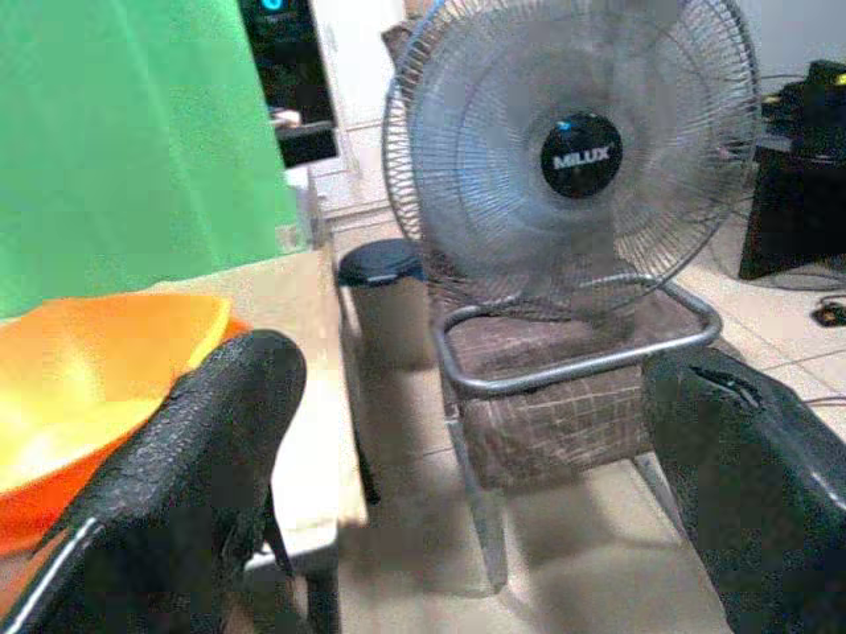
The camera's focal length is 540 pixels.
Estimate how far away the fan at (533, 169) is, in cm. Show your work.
Actual size ≈ 41.2 cm
Edges: (385, 169), (748, 169)
Size in the image = 748 - 385 = 363 px
Distance from the camera = focal length · actual size / size in the image = 540 · 41.2 / 363 = 61.3 cm
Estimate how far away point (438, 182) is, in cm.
62.2
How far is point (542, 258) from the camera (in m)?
0.698
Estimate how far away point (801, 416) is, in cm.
7.0
